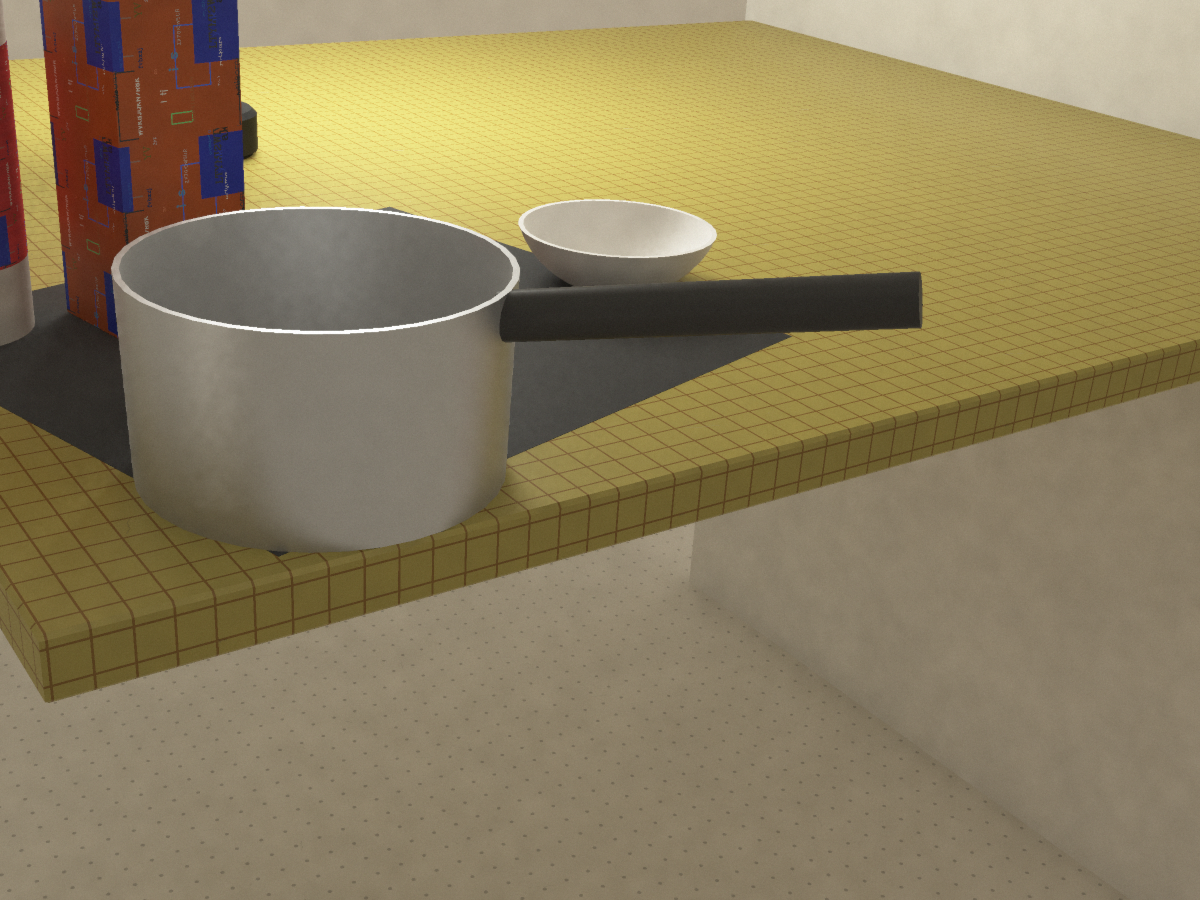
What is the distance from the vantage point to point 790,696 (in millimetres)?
2012

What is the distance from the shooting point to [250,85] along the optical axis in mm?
1392

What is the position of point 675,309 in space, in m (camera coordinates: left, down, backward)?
(-0.030, -0.056, -0.602)

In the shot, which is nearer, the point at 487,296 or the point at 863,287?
the point at 863,287

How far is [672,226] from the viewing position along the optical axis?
3.186 ft

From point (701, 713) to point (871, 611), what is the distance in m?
0.256

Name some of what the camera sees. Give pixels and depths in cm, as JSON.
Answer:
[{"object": "bowl", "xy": [617, 238], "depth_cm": 98.0}]

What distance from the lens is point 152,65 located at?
750 mm

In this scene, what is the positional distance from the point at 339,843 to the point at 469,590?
57.9 cm

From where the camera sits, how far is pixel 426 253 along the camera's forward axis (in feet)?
2.355

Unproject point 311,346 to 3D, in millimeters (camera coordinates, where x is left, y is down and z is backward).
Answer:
(109, -39, -571)

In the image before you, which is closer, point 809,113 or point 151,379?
point 151,379

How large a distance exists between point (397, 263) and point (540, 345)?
0.433 feet

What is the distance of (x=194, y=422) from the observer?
594mm

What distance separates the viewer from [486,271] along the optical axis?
69.3 cm

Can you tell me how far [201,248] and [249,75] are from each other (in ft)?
2.609

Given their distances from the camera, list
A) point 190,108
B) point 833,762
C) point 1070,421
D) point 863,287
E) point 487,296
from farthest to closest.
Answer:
point 833,762
point 1070,421
point 190,108
point 487,296
point 863,287

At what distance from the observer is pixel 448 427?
61.4 centimetres
